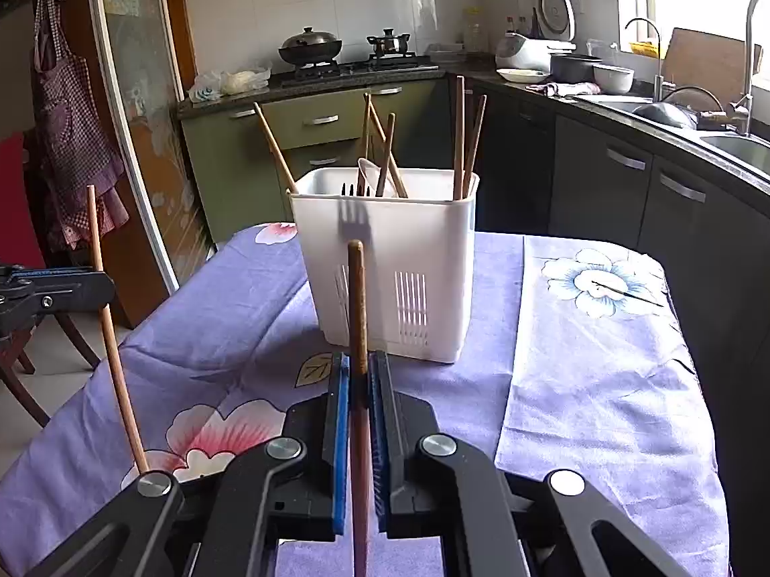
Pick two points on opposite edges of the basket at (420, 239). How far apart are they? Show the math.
Actual span ≈ 13.9 cm
Opposite edges: (303, 257), (473, 267)
Span in the image = √((473 - 303)² + (267 - 257)²) = 170 px
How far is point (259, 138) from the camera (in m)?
1.81
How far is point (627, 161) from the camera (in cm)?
75.6
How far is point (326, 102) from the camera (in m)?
1.68
